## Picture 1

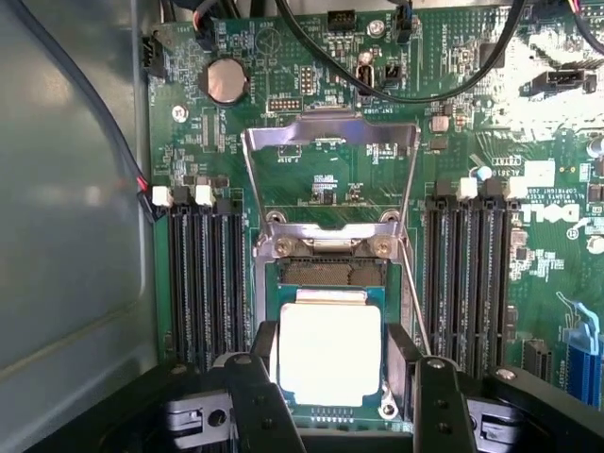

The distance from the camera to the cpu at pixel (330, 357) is 140 millimeters.
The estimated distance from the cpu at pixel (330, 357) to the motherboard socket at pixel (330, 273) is 46 millimeters.
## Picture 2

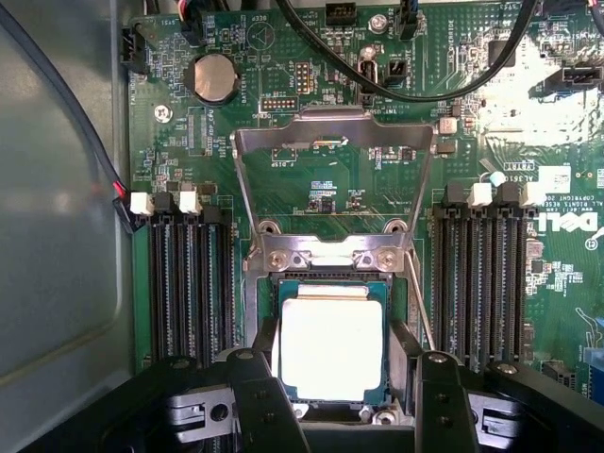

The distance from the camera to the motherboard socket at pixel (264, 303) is 166 millimeters.
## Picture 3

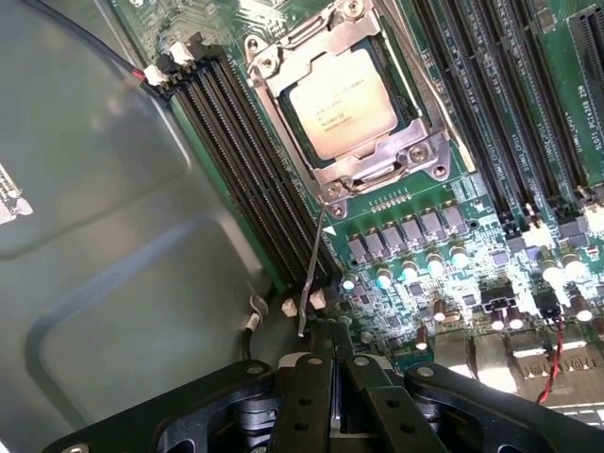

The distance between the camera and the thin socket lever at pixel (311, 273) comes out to 217 millimeters.
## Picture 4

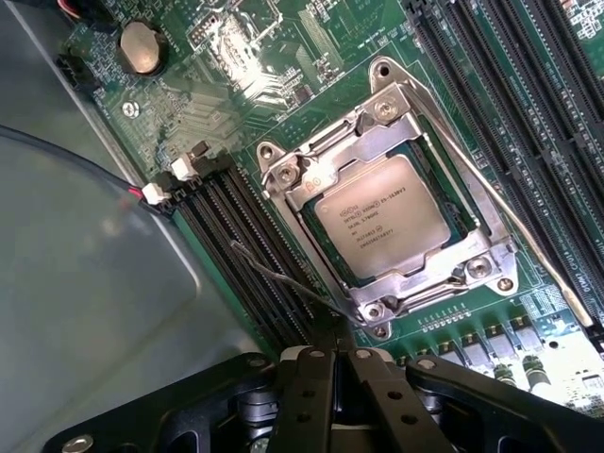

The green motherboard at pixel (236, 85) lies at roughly 155 millimeters from the camera.
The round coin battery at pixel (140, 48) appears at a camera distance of 158 millimeters.
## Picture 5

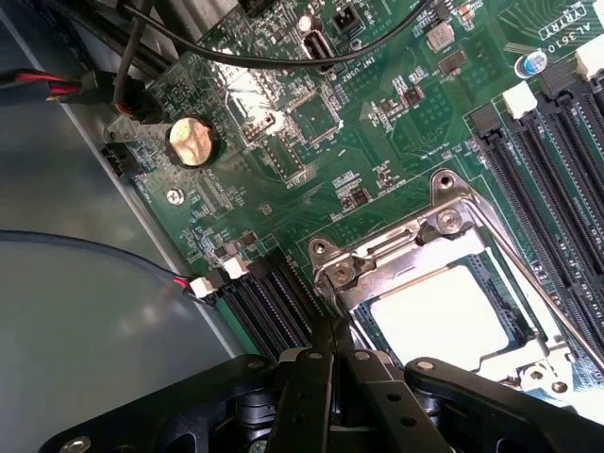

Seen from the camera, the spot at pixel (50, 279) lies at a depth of 126 millimeters.
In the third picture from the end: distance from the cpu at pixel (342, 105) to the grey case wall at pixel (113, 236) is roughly 119 millimeters
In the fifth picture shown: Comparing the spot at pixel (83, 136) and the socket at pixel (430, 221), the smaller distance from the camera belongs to the socket at pixel (430, 221).
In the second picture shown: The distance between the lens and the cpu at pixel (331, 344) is 146 millimeters.
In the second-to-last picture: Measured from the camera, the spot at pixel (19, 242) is 125 millimeters away.
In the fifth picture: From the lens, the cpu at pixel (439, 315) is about 145 millimeters away.
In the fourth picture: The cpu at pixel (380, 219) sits 146 millimeters from the camera.
